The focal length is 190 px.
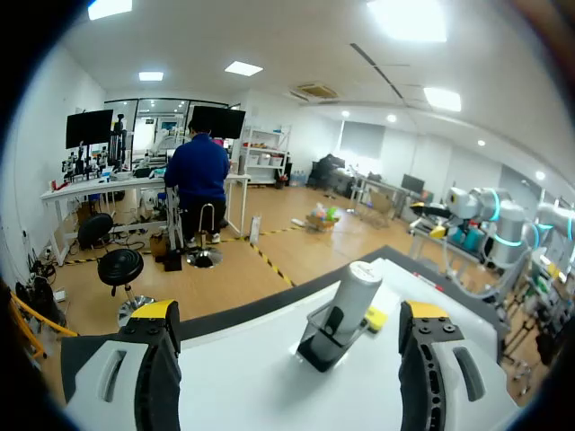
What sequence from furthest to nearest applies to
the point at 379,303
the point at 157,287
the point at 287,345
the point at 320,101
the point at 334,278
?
1. the point at 320,101
2. the point at 157,287
3. the point at 334,278
4. the point at 379,303
5. the point at 287,345

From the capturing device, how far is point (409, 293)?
0.482 m

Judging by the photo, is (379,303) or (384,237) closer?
(379,303)

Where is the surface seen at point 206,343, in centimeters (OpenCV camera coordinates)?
(-15.0, 21.1, 25.7)

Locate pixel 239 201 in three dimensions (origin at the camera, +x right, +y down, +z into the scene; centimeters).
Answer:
(-100.6, -39.6, 351.8)

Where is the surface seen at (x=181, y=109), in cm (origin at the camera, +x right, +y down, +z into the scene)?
(-309.4, -315.7, 393.1)

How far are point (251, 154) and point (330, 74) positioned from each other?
2673 mm

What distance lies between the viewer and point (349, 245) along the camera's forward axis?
101.66 inches

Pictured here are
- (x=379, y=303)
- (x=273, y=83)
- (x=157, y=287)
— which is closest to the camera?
(x=379, y=303)

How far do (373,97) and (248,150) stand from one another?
10.052ft

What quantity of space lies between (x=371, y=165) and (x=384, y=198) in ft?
6.782

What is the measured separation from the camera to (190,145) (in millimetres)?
1199

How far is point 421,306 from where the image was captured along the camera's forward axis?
78 mm

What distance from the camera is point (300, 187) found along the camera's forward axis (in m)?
5.539

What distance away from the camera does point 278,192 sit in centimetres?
460.8

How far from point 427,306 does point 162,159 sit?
9.315 ft

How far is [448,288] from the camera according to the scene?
1.680ft

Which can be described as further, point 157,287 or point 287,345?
point 157,287

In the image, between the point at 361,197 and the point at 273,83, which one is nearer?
the point at 273,83

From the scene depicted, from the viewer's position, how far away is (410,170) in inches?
160.89

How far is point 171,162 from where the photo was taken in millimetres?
1180

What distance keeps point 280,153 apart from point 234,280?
400.8 centimetres

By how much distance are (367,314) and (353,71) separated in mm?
3302
